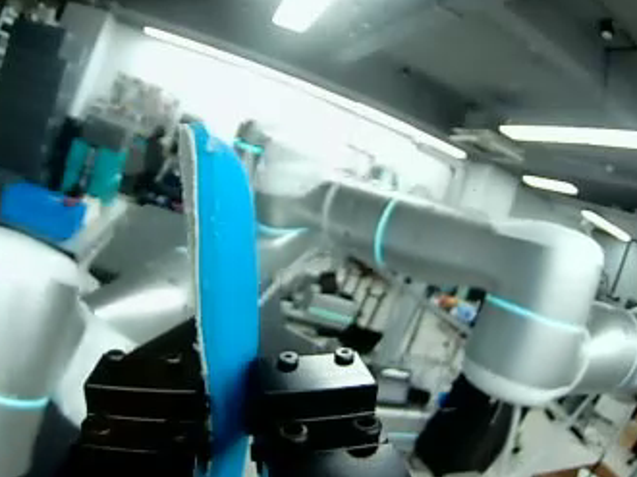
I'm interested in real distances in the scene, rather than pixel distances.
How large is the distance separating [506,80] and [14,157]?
432.4 centimetres

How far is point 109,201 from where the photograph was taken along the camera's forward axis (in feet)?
6.247

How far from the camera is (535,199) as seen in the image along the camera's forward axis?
228.35 inches

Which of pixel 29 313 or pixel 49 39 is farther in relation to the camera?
pixel 49 39

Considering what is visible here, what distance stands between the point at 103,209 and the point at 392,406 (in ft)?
5.960

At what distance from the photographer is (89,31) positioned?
386.4 cm

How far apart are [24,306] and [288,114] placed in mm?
4793

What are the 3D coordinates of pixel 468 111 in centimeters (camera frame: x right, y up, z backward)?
(210.7, 162.1, -514.0)

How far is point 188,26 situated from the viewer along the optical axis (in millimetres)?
4141

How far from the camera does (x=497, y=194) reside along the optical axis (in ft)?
18.483

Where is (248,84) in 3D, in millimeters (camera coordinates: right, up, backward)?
(-806, 1833, -4565)

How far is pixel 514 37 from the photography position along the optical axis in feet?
9.591

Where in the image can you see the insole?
(219, 336)

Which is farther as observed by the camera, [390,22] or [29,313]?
[390,22]

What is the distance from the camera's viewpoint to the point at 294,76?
15.013 feet

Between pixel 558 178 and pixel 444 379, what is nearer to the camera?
pixel 444 379

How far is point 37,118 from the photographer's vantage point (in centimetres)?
142.3

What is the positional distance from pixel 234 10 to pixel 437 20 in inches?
102.82
